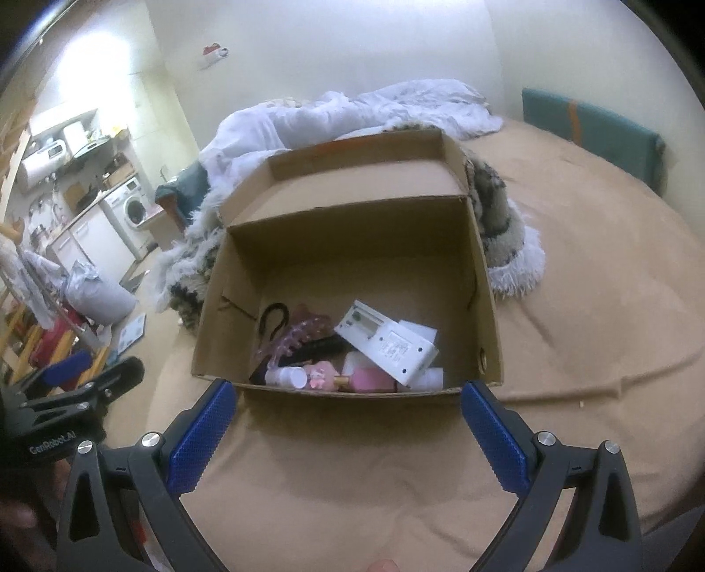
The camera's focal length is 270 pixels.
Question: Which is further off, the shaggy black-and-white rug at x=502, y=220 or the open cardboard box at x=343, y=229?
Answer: My answer is the shaggy black-and-white rug.

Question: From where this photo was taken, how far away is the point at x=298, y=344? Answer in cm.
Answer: The point at x=298, y=344 sits about 30.6 centimetres away.

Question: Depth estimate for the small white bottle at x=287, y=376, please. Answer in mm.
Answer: It's 278 millimetres away.

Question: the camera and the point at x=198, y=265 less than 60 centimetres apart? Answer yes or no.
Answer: yes

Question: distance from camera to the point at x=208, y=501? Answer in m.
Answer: Approximately 0.211 metres.

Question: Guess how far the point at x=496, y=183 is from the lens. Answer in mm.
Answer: Estimated at 333 millimetres.

